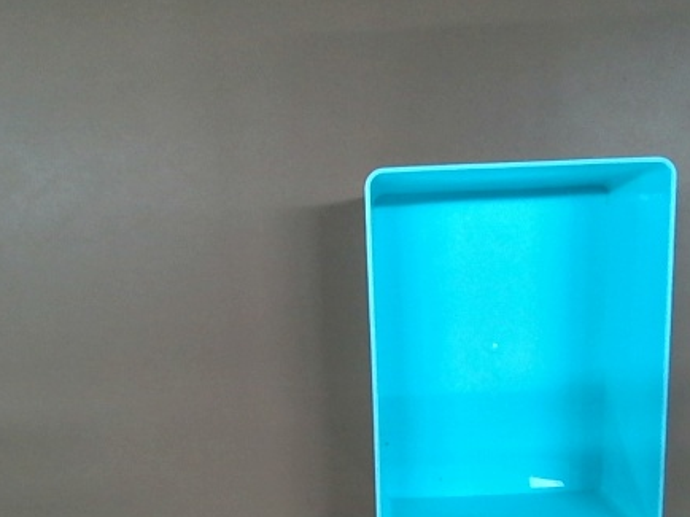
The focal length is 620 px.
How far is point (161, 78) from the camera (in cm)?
55.5
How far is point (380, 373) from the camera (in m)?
0.588
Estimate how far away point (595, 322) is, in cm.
57.8
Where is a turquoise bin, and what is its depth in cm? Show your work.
Position in the image: (522, 275)
Opposite edges: (372, 362), (668, 351)
Span in pixels = sqrt((668 - 372)^2 + (362 - 351)^2) = 296 px
Actual span ≈ 25.2 cm
Depth = focal length * actual span / span in pixels = 620 * 25.2 / 296 = 52.8 cm
